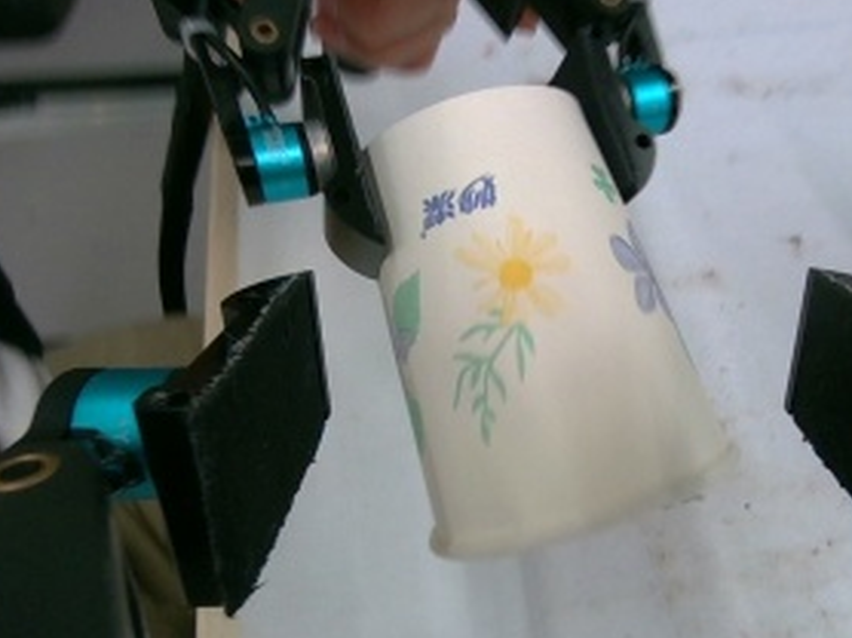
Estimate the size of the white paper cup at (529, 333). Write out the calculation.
True size ≈ 8.4 cm
Opposite edges: (455, 98), (590, 525)
Apparent size = √((590 - 455)² + (525 - 98)²) = 448 px
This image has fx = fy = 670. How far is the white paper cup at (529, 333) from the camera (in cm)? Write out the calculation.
Depth = focal length × true size / apparent size = 670 × 8.4 / 448 = 12.6 cm
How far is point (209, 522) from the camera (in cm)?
7.0
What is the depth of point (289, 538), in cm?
23.2
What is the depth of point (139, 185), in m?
1.26
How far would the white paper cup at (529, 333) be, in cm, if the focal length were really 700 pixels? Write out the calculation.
Depth = focal length × true size / apparent size = 700 × 8.4 / 448 = 13.1 cm
